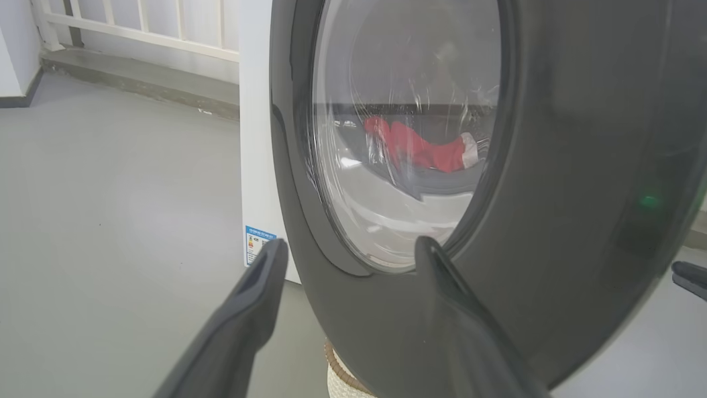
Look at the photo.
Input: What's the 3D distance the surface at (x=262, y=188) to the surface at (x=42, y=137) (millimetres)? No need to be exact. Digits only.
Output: 1034
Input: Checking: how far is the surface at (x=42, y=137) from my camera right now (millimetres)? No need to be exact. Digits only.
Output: 1075
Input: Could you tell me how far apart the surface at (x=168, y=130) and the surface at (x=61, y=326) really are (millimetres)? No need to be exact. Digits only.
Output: 878
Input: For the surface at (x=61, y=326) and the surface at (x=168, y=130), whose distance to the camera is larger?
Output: surface at (x=168, y=130)
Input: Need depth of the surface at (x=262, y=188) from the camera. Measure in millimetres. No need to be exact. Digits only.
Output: 589
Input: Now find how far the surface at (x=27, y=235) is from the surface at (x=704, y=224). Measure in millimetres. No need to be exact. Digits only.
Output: 2210
